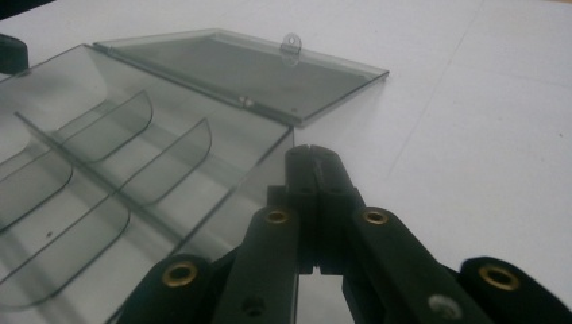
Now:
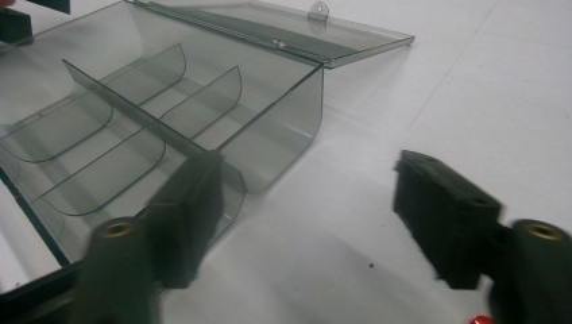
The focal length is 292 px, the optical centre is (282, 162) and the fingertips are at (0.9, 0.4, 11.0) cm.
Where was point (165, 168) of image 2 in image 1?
[130, 236]
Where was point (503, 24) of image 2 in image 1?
[475, 55]
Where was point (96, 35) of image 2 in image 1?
[54, 81]
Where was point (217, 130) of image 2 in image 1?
[188, 186]
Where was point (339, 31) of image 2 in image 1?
[312, 65]
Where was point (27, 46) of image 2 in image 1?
out of view
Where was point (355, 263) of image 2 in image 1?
out of view
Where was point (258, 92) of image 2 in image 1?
[230, 142]
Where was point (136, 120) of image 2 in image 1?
[99, 184]
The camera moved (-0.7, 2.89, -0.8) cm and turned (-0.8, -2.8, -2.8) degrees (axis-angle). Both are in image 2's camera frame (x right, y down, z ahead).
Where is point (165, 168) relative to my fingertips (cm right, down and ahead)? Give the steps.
Same point in image 1: (130, 236)
Lens distortion: small
With the camera's turn undone = (130, 236) rotated by (0.8, 2.8, 2.8) degrees = (145, 223)
Parallax in y = 223 - 168 = 55 px
Pixels from centre = 223 - 162 = 61 px
Depth = (focal length * move down - pixels from centre * move ahead) / parallax = (292 * 2.89 - 61 * (-0.8)) / 55 = (843.88 - (-48.8)) / 55 = 892.68 / 55 = 16.2 cm
Right of the camera = (x - centre x) * depth / focal length = (165 - 282) * 16.2 / 292 = -6.5 cm
Down from the camera = (y - centre y) * depth / focal length = (168 - 162) * 16.2 / 292 = 0.3 cm
From the fingertips = (right, down, depth) - fingertips = (-6.5, 0.3, 16.2) - (0.9, 0.4, 11.0) = (-7.4, -0.1, 5.2) cm
Between the fingers? no
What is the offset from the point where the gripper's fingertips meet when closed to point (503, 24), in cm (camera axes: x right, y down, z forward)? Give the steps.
Same point in image 1: (475, 55)
Lens distortion: small
With the camera's turn undone = (475, 55) rotated by (0.8, 2.8, 2.8) degrees = (503, 57)
Parallax in y = 57 - 24 = 33 px
Pixels from centre = 57 - 162 = -105 px
Depth = (focal length * move down - pixels from centre * move ahead) / parallax = (292 * 2.89 - (-105) * (-0.8)) / 33 = (843.88 - 84) / 33 = 759.88 / 33 = 23.0 cm
Right of the camera ≈ 17.7 cm
Down from the camera ≈ -11.0 cm
From the fingertips = (right, down, depth) - fingertips = (17.7, -11.0, 23.0) - (0.9, 0.4, 11.0) = (16.8, -11.4, 12.0) cm
Between the fingers? no
